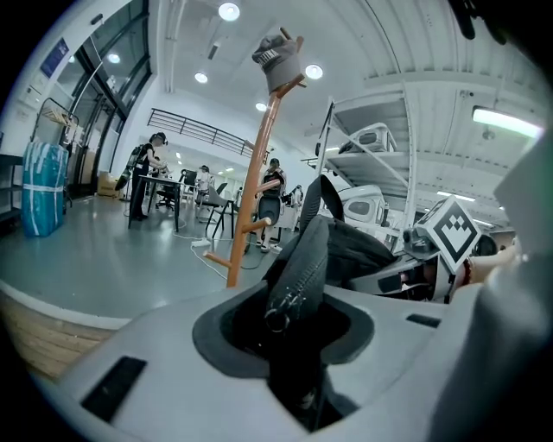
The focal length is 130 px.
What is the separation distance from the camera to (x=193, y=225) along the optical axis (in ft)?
7.11

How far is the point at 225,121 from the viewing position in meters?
4.75

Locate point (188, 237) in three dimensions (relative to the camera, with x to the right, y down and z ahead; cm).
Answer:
(-125.1, 27.1, 160.2)

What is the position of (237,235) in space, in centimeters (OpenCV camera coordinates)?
(-10.5, 4.3, 32.3)

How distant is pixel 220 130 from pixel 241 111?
1402 millimetres

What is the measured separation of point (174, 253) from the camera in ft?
3.72

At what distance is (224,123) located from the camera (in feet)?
15.61

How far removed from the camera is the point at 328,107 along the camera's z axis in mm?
806

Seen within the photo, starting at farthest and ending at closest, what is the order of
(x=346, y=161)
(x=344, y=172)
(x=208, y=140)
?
1. (x=208, y=140)
2. (x=344, y=172)
3. (x=346, y=161)

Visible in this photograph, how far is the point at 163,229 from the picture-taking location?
5.263ft

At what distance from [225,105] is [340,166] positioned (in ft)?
21.09

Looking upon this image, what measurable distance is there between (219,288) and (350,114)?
1.70 meters

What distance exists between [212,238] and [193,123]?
216.17 inches

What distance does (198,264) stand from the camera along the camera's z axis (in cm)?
109.1

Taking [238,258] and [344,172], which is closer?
[238,258]

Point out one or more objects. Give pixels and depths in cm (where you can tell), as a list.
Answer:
- coat rack [254, 185]: 31.5 cm
- grey cap [279, 58]

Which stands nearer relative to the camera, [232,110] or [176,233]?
[176,233]

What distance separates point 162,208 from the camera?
2720 millimetres
